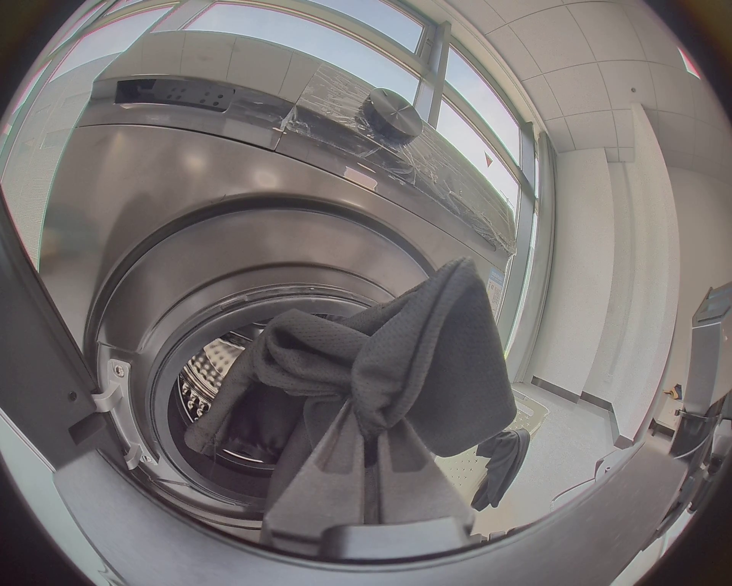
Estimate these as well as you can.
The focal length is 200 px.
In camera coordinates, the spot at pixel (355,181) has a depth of 0.151 m.
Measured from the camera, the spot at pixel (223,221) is 0.118 m away.
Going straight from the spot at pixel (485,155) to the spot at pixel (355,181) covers 1.747 m.
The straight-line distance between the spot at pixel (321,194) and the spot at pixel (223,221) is 0.077 m.
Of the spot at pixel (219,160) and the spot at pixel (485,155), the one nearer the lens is the spot at pixel (219,160).
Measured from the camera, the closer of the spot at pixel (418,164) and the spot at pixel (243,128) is the spot at pixel (243,128).
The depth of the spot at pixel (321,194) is 0.144 m.
